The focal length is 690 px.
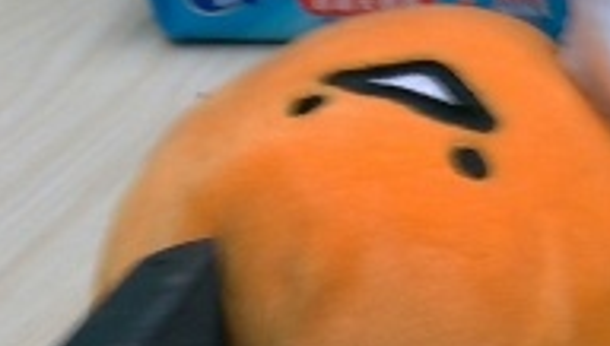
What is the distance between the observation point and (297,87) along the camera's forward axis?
0.342 ft

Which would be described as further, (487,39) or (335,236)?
(487,39)

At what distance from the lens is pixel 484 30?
4.80 inches

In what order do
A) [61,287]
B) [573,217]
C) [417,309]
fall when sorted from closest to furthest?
[417,309]
[573,217]
[61,287]

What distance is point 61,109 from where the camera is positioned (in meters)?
0.298

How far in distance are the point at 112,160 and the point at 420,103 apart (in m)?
0.192

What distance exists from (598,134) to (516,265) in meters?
0.043

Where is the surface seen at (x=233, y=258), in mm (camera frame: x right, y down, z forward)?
(-9, 11, 88)

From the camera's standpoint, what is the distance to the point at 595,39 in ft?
0.402

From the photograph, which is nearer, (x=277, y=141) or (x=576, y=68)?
(x=277, y=141)

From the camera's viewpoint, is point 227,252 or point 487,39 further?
point 487,39

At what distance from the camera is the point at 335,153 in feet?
0.293

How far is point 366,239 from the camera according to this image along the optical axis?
0.266 ft

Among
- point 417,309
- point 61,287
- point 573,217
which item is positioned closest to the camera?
point 417,309

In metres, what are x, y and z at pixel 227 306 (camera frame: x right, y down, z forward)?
(-0.010, 0.017, 0.087)

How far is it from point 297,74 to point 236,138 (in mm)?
16

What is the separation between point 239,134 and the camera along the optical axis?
98mm

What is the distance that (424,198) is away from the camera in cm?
8.4

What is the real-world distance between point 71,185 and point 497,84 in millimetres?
192

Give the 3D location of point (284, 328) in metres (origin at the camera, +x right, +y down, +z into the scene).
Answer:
(-0.002, 0.018, 0.081)

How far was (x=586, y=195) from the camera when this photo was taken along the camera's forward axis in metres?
0.105
